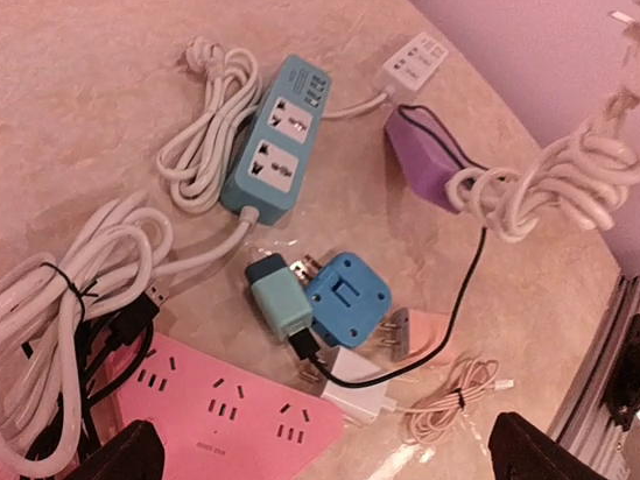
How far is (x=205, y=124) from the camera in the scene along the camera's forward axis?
30.3cm

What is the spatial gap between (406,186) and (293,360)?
209mm

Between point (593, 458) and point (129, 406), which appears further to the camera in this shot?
point (593, 458)

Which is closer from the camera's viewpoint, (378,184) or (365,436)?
(365,436)

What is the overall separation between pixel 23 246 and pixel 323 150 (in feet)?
0.865

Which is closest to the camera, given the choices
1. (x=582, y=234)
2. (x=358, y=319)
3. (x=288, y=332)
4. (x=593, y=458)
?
(x=288, y=332)

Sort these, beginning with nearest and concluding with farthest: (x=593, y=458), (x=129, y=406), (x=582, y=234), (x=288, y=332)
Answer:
(x=129, y=406) → (x=288, y=332) → (x=593, y=458) → (x=582, y=234)

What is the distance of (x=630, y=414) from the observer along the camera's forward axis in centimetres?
39.0

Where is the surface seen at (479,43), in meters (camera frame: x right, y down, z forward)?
(0.290, -0.356, 0.652)

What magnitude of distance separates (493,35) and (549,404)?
0.599 meters

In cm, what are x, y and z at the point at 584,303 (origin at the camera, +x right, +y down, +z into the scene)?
(34.2, 8.2, 45.3)

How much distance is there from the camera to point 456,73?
0.557 metres

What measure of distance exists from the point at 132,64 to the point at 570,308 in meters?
0.547

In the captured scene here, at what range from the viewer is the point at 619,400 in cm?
38.9

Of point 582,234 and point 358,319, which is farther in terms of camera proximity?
point 582,234

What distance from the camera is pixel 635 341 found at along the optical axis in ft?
1.499

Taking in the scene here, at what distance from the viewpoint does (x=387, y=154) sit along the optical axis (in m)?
0.407

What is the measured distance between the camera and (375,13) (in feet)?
1.801

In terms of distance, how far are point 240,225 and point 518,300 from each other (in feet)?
0.970

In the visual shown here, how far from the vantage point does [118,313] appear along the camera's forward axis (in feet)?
0.629

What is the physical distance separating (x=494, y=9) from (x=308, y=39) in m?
0.391

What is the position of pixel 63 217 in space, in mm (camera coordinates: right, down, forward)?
(-178, -16, 249)

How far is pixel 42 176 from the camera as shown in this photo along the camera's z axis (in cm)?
25.3
